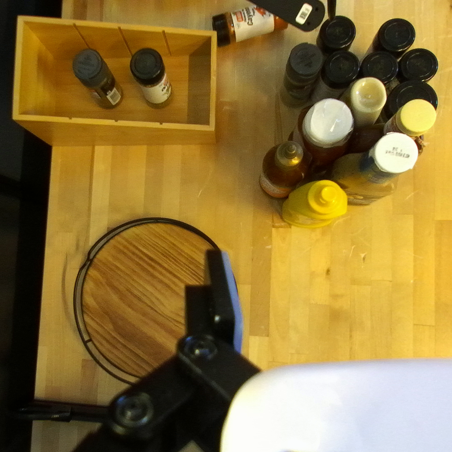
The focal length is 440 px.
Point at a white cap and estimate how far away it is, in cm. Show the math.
Location: (329, 118)
Edge pixels: (311, 141), (345, 104)
Apparent size = √((345 − 311)² + (141 − 104)²) = 50 px
Physical size ≈ 5.8 cm
Distance = focal length × physical size ÷ apparent size = 440 × 5.8 ÷ 50 = 51.0 cm
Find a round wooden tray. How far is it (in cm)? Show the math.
Location: (145, 261)
Edge pixels: (104, 368), (165, 218)
Apparent size = √((165 − 104)² + (368 − 218)²) = 162 px
Physical size ≈ 24.1 cm
Distance = focal length × physical size ÷ apparent size = 440 × 24.1 ÷ 162 = 65.5 cm
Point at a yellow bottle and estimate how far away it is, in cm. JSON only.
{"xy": [315, 203], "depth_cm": 51.7}
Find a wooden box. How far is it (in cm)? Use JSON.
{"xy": [165, 126], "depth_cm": 60.0}
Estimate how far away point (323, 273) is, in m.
0.64
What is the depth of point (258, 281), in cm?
65.3
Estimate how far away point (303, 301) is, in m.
0.64
